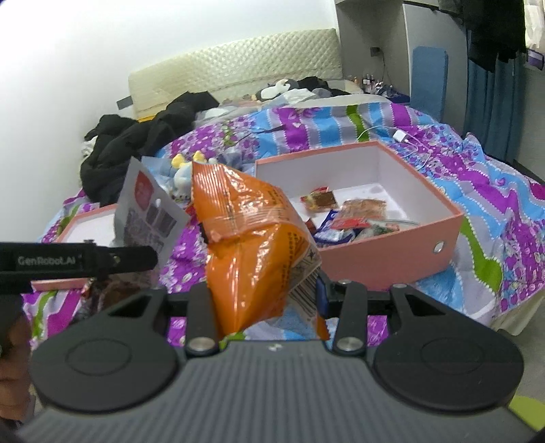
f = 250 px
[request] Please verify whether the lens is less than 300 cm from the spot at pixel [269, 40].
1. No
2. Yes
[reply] 2.
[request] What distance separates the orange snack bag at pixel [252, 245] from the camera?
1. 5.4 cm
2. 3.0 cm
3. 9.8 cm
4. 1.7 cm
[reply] 3.
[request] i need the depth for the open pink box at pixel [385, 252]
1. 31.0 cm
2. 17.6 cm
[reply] 1.
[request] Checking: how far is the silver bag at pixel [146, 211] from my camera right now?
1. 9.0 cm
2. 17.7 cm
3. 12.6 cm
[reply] 2.
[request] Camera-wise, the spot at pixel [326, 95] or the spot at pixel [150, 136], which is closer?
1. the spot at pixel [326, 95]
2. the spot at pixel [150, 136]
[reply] 2.
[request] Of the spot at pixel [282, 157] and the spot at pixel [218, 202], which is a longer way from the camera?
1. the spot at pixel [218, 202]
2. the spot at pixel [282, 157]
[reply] 2.
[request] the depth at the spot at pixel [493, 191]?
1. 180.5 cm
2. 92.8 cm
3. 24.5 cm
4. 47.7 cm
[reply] 4.
